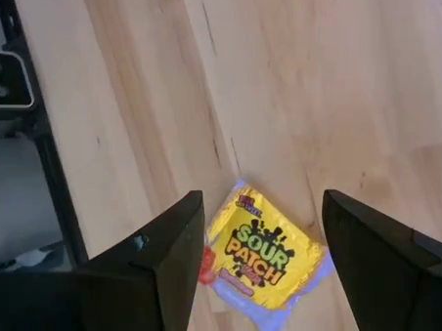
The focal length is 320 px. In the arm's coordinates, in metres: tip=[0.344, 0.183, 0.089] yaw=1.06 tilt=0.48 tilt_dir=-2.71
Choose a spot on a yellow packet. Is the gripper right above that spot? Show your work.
Yellow packet: pixel (268, 253)
Where the gripper would land: (317, 172)
Offset right in the image: about -0.025 m
Offset up in the image: about -0.050 m
Image right, in the arm's axes = (cos(yaw), sin(yaw)) = (cos(1.06), sin(1.06)) = (0.489, 0.872)
Image up, in the arm's axes = (-sin(yaw), cos(yaw)) = (-0.872, 0.489)
Move = offset right * image right + offset up * image up = -0.025 * (0.489, 0.872) + (-0.050) * (-0.872, 0.489) = (0.031, -0.046) m
Target = tip + move = (0.344, 0.183) + (0.031, -0.046) = (0.375, 0.137) m
Length of the move = sqrt(0.031^2 + (-0.046)^2) = 0.055 m
Lined up (within 0.02 m)? 0.055 >= 0.02, so no
